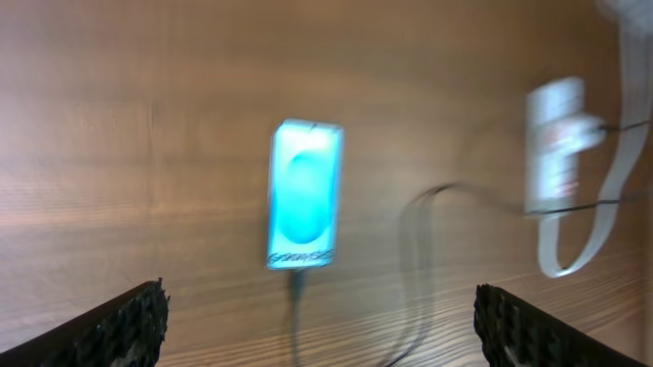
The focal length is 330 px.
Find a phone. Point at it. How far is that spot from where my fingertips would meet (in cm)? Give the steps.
Where the fingertips would meet: at (323, 301), depth ≈ 9.5 cm
Phone: at (307, 141), depth ≈ 33.5 cm
Forward = object depth - fingertip depth = 33.5 - 9.5 = 24.0 cm
Right of the fingertips ≈ -1.9 cm
Down from the fingertips ≈ -7.7 cm
Total distance = √(forward² + right² + down²) = √(24.0² + (-1.9)² + (-7.7)²) = 25.3 cm
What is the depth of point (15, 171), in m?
0.242
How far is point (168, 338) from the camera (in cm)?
29.4
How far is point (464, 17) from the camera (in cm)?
43.3
